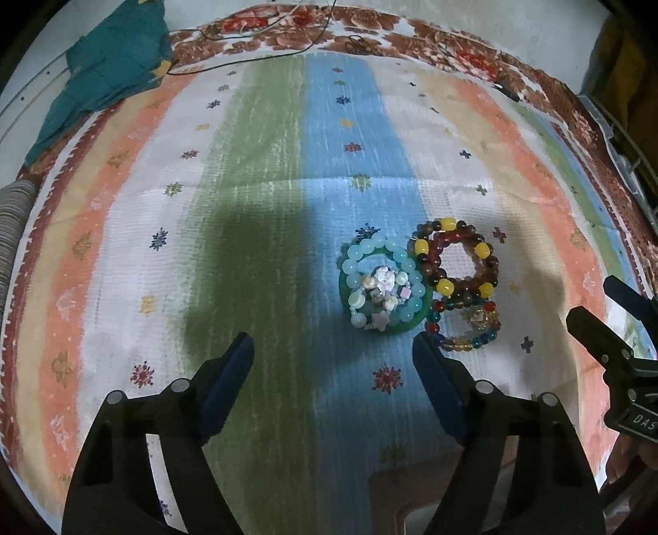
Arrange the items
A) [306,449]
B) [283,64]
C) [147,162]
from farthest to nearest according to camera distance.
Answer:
[283,64] → [147,162] → [306,449]

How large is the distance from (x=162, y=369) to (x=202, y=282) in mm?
75

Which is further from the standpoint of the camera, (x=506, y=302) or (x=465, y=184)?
(x=465, y=184)

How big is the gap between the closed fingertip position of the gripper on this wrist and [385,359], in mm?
60

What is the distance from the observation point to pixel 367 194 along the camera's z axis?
8.87 inches

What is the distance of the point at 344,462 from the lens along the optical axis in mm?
134

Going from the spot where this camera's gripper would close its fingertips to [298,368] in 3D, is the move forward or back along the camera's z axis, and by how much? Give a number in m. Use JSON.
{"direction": "forward", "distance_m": 0.028}

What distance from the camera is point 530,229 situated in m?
0.229

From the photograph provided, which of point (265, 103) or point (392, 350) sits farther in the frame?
point (265, 103)

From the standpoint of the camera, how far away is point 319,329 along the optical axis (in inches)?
6.80

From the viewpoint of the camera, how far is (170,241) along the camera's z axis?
0.606ft

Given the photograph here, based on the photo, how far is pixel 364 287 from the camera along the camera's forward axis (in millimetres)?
176

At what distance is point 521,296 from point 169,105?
1.784 ft

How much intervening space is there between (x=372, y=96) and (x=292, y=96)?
0.119m

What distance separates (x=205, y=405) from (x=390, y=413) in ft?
0.431

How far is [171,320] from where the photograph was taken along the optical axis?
15.9cm

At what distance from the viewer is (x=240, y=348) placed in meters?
0.100

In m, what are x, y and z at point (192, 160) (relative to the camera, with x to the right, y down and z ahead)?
(-0.155, -0.122, 0.227)

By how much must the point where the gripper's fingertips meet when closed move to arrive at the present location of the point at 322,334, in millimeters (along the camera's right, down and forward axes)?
(-8, 9, 41)

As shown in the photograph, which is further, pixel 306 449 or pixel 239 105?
pixel 239 105

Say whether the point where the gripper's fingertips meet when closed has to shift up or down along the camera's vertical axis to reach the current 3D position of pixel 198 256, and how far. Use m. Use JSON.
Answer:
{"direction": "up", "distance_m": 0.047}

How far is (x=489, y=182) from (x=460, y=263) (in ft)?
0.439

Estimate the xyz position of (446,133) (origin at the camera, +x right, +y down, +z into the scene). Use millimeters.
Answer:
(154, -190, 285)

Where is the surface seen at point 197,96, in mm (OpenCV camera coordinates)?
(-217, -279, 287)

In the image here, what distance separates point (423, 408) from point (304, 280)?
0.428ft

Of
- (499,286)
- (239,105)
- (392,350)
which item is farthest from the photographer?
(239,105)

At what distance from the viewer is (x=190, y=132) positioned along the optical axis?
0.815 ft
